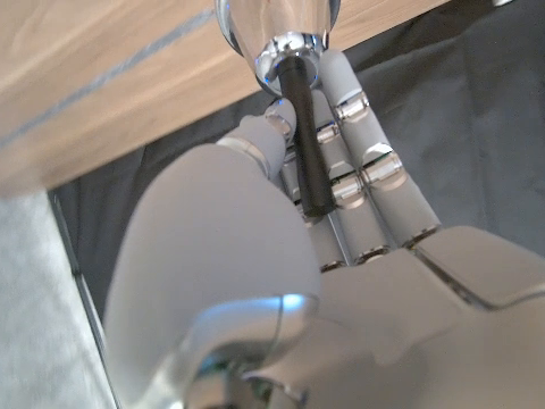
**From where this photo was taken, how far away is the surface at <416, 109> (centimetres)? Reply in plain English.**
About 49.2 cm from the camera.

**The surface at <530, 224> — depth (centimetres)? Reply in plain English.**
Approximately 44.5 cm.

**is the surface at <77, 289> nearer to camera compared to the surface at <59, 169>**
no

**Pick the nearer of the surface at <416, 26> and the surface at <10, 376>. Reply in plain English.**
The surface at <416, 26> is nearer.

